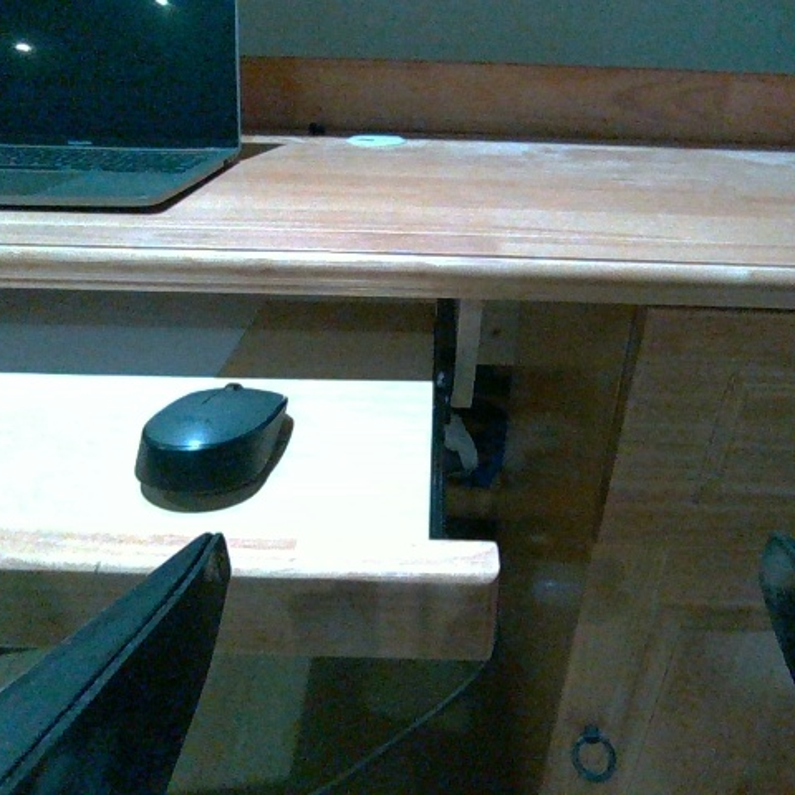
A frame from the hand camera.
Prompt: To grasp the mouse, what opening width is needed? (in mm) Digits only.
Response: 61

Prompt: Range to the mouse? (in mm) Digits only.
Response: 295

